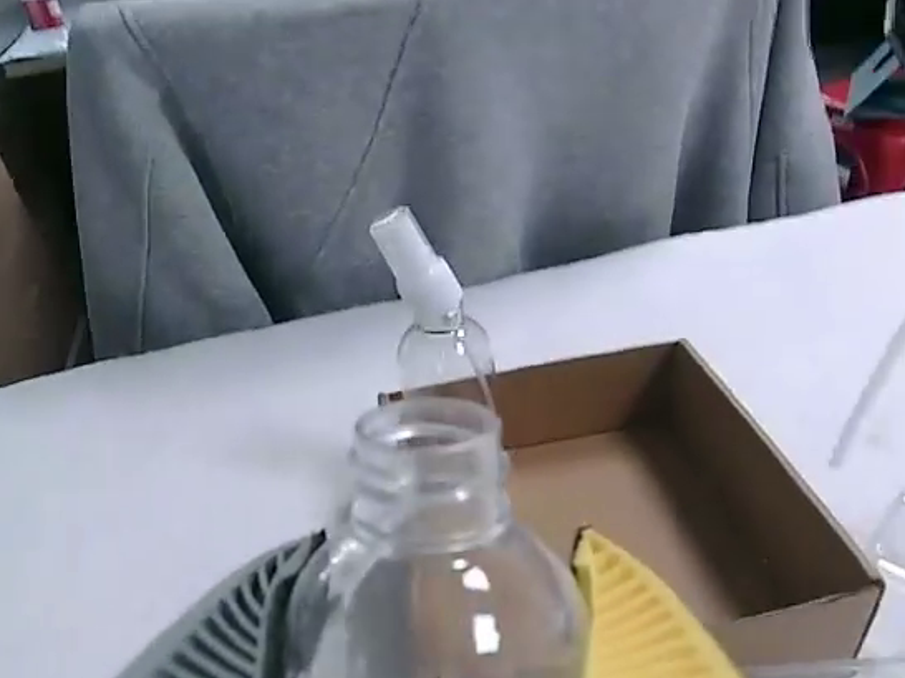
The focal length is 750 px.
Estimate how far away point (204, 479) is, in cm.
44.3
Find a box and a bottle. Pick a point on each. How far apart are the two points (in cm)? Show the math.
Box: at (630, 445), depth ≈ 40.9 cm
Bottle: at (438, 630), depth ≈ 9.2 cm
Gap in the image plane ≈ 11.6 cm
Depth gap = 40.9 - 9.2 = 31.7 cm
Straight-line distance = sqrt(gap in the image plane^2 + depth gap^2) = sqrt(11.6^2 + 31.7^2) = 33.8 cm
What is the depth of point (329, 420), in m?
0.463
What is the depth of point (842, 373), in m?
0.413
